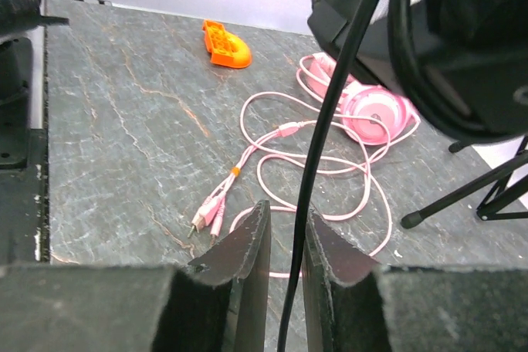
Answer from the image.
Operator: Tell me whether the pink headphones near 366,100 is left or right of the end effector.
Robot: right
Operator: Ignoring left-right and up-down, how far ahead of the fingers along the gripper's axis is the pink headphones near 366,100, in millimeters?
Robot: 292 millimeters
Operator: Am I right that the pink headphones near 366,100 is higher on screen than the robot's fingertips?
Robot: yes
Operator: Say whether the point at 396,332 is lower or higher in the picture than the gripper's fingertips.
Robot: lower
